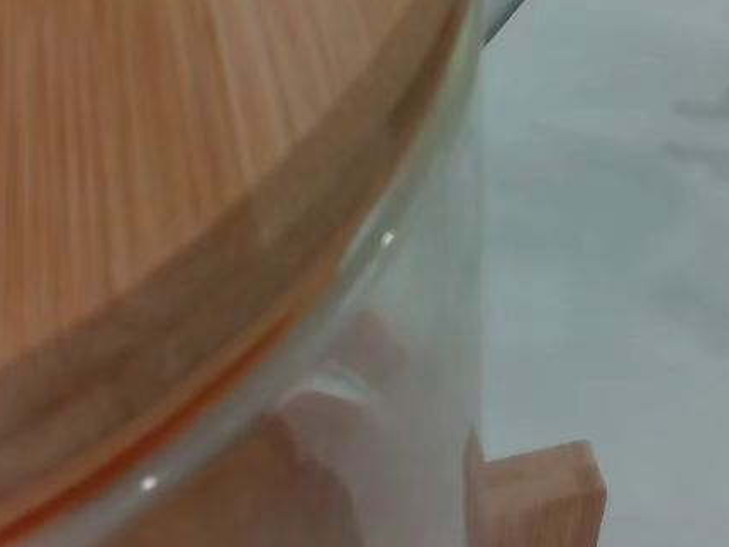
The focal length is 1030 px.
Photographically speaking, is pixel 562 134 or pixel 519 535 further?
pixel 562 134

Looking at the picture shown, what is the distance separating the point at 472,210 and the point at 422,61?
0.374 metres

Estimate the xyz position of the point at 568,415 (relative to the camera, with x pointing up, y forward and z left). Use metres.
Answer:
(-0.054, 0.390, -0.078)

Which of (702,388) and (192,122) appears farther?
(702,388)

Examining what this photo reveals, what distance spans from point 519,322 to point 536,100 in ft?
0.421

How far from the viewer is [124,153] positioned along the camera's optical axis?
0.227ft

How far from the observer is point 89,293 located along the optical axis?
2.47 inches

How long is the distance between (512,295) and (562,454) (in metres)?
0.192

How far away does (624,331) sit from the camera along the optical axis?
409 mm

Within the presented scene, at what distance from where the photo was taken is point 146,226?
0.065 meters

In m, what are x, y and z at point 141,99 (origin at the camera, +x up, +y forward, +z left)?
(0.012, 0.072, 0.015)

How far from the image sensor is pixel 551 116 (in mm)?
484

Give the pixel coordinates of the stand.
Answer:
[534,542]

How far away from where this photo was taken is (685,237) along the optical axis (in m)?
0.433

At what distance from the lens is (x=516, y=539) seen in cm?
24.2

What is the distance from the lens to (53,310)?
6.2 centimetres

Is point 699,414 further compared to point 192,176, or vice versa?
point 699,414
